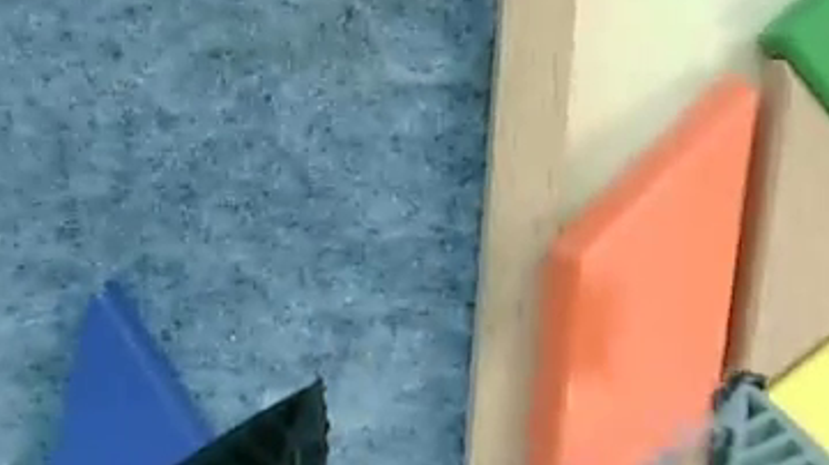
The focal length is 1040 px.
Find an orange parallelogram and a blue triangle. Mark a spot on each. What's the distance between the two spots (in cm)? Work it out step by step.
Orange parallelogram: pixel (641, 272), depth ≈ 13.9 cm
Blue triangle: pixel (134, 424), depth ≈ 14.9 cm
Gap in the image plane ≈ 7.3 cm
Depth gap = 14.9 − 13.9 = 1.0 cm
Straight-line distance = √(gap in the image plane² + depth gap²) = √(7.3² + 1.0²) = 7.4 cm
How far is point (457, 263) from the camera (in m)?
0.155
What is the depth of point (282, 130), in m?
0.151
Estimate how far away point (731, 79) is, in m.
0.145
